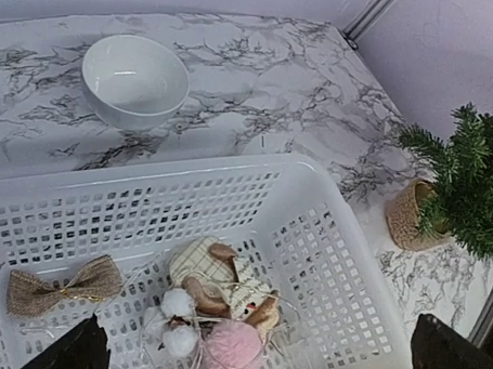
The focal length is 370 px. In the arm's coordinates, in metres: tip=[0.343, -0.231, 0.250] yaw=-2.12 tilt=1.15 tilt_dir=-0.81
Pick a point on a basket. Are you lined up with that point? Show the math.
Basket: at (275, 206)
Where the gripper would land, going straight down: (117, 365)
Offset right in the image ≈ 0.132 m
Offset up in the image ≈ 0.172 m
Image right, in the arm's axes = (cos(yaw), sin(yaw)) = (cos(-2.12), sin(-2.12)) = (-0.522, -0.853)
Image up, in the arm's axes = (-sin(yaw), cos(yaw)) = (0.853, -0.522)
Move = offset right × image right + offset up × image up = 0.132 × (-0.522, -0.853) + 0.172 × (0.853, -0.522) = (0.078, -0.202) m
New position = tip + move = (0.343, -0.231) + (0.078, -0.202) = (0.421, -0.433) m
Distance to move = √(0.078² + (-0.202)²) = 0.217 m
Lined up (within 0.02 m)? 0.217 ≥ 0.02, so no
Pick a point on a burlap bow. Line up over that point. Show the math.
Burlap bow: at (98, 281)
Where the gripper would land, going straight down: (117, 365)
Offset right in the image ≈ -0.028 m
Offset up in the image ≈ 0.070 m
Image right, in the arm's axes = (cos(yaw), sin(yaw)) = (cos(-2.12), sin(-2.12)) = (-0.522, -0.853)
Image up, in the arm's axes = (-sin(yaw), cos(yaw)) = (0.853, -0.522)
Move = offset right × image right + offset up × image up = -0.028 × (-0.522, -0.853) + 0.070 × (0.853, -0.522) = (0.074, -0.013) m
New position = tip + move = (0.343, -0.231) + (0.074, -0.013) = (0.417, -0.244) m
Distance to move = √(0.074² + (-0.013)²) = 0.075 m
Lined up before moving (within 0.02 m)? 0.075 ≥ 0.02, so no
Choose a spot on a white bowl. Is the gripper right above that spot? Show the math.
White bowl: at (135, 80)
Where the gripper would land, going straight down: (117, 365)
Offset right in the image ≈ -0.039 m, after correcting for the viewing angle (in raw pixels, the point is right of the landing spot)
Offset up in the image ≈ 0.298 m
Image right, in the arm's axes = (cos(yaw), sin(yaw)) = (cos(-2.12), sin(-2.12)) = (-0.522, -0.853)
Image up, in the arm's axes = (-sin(yaw), cos(yaw)) = (0.853, -0.522)
Move = offset right × image right + offset up × image up = -0.039 × (-0.522, -0.853) + 0.298 × (0.853, -0.522) = (0.275, -0.122) m
New position = tip + move = (0.343, -0.231) + (0.275, -0.122) = (0.618, -0.353) m
Distance to move = √(0.275² + (-0.122)²) = 0.301 m
Lined up (within 0.02 m)? 0.301 ≥ 0.02, so no
